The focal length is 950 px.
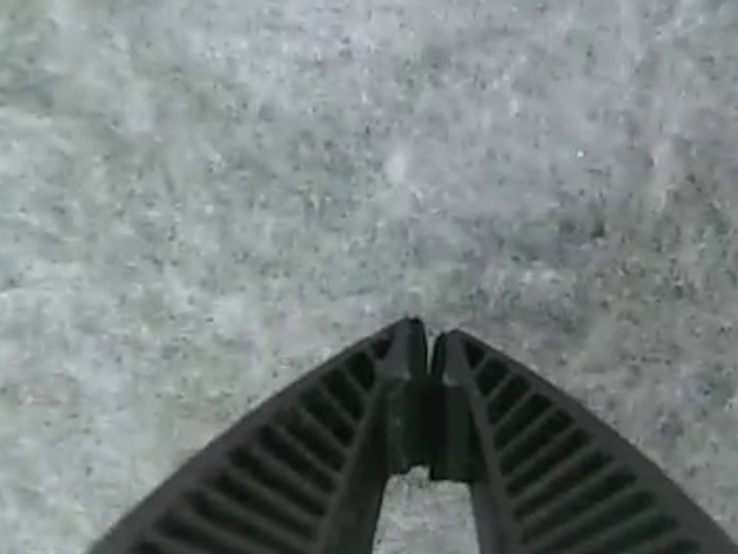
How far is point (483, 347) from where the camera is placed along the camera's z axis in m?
0.129

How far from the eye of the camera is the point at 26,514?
0.157 m

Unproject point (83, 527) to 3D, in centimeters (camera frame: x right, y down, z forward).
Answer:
(-4.3, 3.8, 15.8)

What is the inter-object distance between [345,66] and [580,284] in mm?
53

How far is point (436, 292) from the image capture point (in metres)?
0.157

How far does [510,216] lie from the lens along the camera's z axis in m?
0.157

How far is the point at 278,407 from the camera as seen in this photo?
11.3 cm

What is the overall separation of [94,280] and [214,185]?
0.023 meters

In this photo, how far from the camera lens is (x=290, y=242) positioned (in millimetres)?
157

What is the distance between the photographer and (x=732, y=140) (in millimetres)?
157

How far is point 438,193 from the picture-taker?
156 millimetres

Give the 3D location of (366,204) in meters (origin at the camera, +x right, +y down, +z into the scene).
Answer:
(0.000, -0.012, 0.157)

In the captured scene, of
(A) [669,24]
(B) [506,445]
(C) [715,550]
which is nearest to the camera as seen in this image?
(C) [715,550]

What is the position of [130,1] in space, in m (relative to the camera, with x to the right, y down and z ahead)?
(-0.038, -0.044, 0.155)

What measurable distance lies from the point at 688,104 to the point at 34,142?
106 millimetres

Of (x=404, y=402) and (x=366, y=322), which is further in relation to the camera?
(x=366, y=322)

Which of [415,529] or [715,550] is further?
[415,529]

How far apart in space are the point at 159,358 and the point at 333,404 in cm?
4.9

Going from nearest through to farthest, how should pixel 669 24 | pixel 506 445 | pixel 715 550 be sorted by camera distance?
pixel 715 550 < pixel 506 445 < pixel 669 24

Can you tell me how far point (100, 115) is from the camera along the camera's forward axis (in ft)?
0.511

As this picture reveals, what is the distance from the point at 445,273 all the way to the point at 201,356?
1.58 inches

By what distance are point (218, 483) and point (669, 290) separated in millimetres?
88

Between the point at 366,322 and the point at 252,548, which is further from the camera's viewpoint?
the point at 366,322
